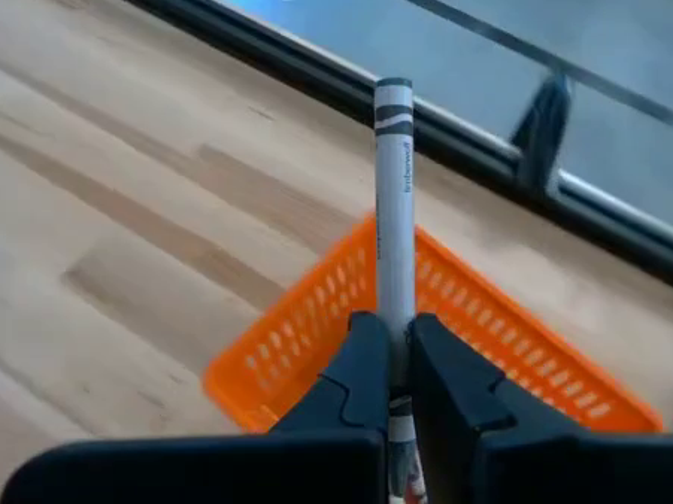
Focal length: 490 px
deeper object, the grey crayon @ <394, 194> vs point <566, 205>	Point <566, 205>
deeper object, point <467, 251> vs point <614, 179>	Point <614, 179>
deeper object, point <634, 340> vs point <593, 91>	Point <593, 91>
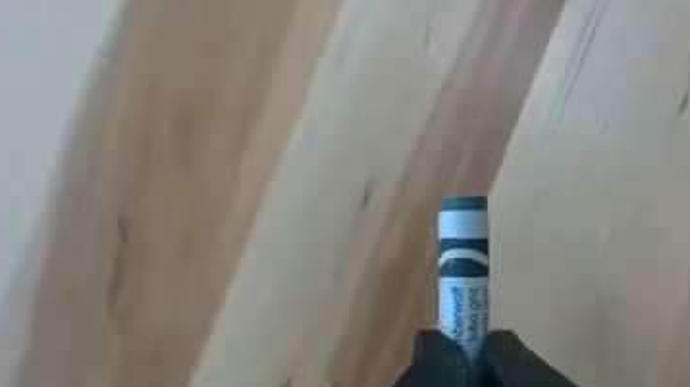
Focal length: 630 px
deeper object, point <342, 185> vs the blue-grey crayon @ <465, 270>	Point <342, 185>
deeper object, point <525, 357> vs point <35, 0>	Point <35, 0>
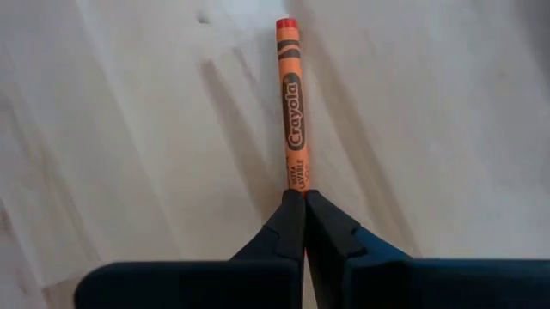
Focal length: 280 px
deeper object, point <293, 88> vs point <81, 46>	Point <81, 46>
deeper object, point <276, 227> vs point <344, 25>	Point <344, 25>
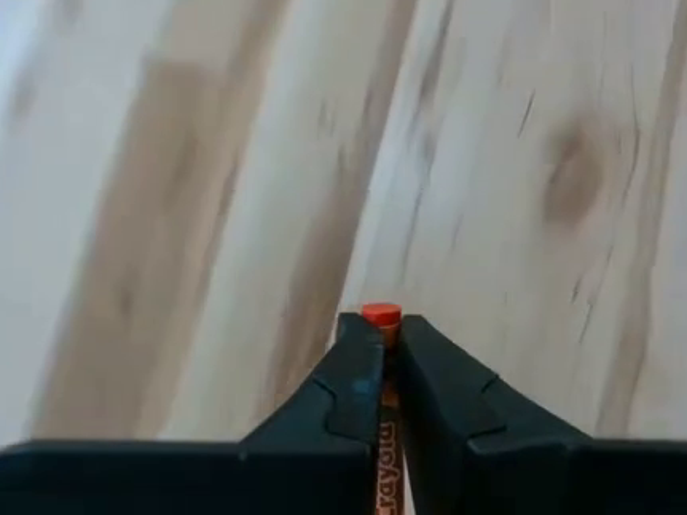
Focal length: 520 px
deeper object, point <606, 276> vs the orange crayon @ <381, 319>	Point <606, 276>
